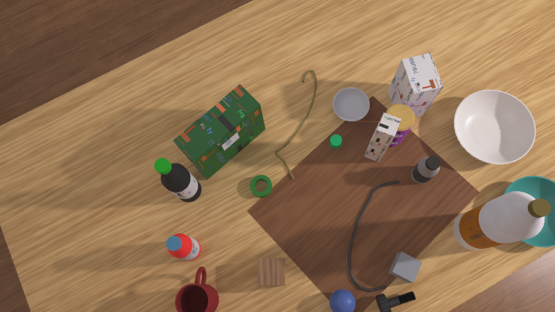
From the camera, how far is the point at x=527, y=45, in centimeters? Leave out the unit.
117.0
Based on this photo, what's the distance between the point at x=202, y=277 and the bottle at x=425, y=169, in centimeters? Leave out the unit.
55.3
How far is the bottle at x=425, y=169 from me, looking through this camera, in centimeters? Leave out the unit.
99.6
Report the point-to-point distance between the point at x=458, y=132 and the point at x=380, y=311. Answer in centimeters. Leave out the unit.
46.0
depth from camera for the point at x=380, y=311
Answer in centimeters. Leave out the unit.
99.9
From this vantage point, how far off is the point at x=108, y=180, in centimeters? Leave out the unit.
112.0
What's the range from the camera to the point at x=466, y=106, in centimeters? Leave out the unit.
110.1
